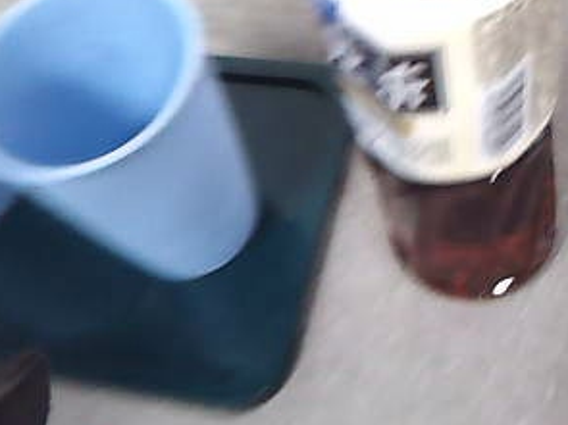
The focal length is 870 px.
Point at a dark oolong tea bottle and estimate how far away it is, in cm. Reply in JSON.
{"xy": [443, 72], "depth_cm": 20.6}
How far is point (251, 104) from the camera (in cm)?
39.8
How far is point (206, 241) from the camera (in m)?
0.334
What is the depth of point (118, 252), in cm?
36.9
